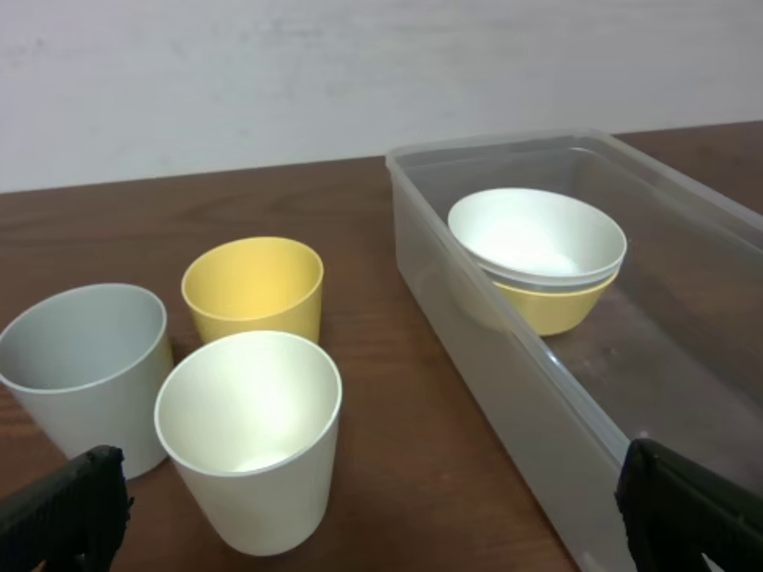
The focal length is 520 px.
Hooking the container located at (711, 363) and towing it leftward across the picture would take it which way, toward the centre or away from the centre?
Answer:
Toward the centre.
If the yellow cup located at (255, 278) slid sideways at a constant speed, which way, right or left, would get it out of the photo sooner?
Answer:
Left.
